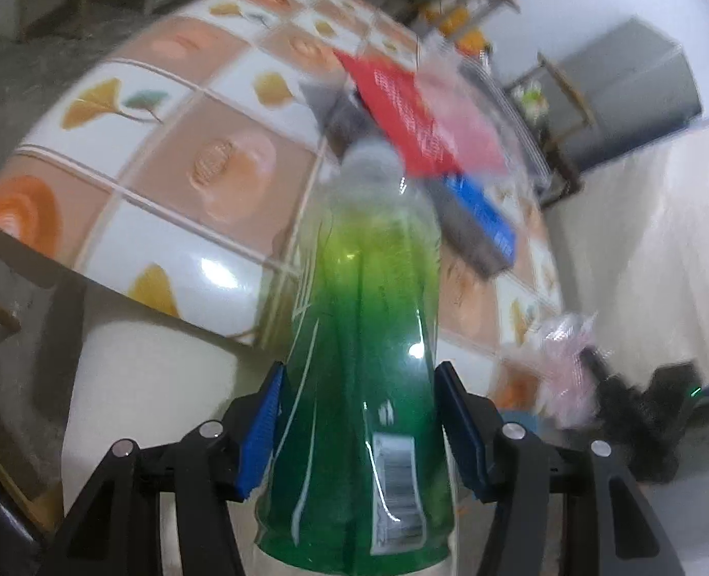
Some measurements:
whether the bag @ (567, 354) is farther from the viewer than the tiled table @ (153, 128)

Yes

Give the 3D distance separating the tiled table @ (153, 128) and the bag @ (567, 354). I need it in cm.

38.1 cm

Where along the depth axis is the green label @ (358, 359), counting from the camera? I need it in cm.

9.7 cm

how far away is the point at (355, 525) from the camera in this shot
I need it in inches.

2.7 in

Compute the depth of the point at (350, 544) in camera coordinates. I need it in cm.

6.7 cm

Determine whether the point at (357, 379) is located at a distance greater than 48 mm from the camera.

Yes

